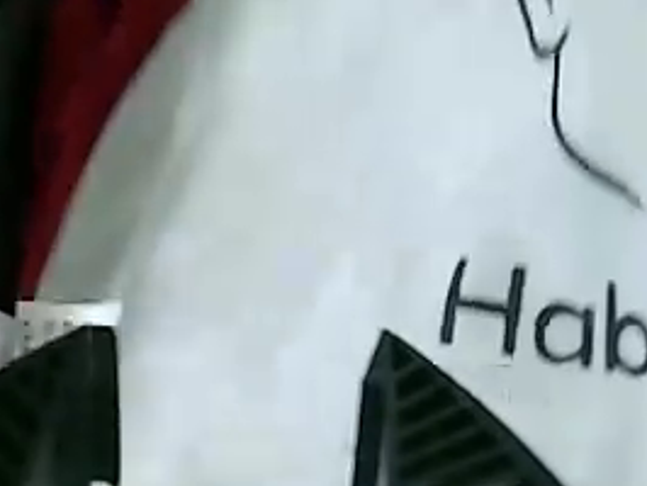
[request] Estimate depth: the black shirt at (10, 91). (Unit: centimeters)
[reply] approximately 20cm
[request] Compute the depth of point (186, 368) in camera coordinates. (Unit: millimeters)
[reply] approximately 180mm
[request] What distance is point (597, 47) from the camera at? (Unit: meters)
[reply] approximately 0.31m
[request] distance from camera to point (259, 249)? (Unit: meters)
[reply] approximately 0.19m
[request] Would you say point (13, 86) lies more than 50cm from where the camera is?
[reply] no
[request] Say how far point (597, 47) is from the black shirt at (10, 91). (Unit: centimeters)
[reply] approximately 17cm
